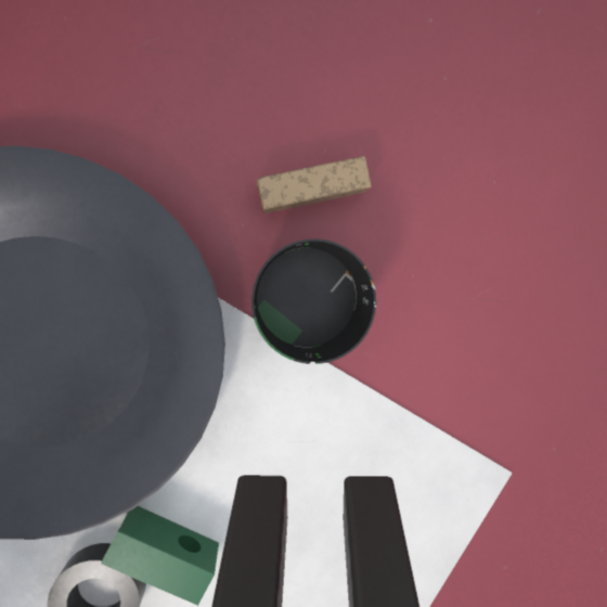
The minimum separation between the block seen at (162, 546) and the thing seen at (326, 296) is 13.6 cm.
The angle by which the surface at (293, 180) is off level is 0°.
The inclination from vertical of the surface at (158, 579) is 90°.
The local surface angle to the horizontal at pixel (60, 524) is 27°.
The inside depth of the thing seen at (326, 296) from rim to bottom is 4.2 cm.
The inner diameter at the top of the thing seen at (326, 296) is 6.6 cm.
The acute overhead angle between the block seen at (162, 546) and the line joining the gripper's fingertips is 28°.
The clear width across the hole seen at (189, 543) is 1.6 cm.
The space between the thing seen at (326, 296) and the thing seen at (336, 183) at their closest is 2.4 cm.
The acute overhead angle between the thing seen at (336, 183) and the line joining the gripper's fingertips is 12°.
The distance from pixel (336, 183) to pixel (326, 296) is 7.0 cm.
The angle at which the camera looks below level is 83°.
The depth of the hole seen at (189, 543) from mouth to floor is 0.7 cm.
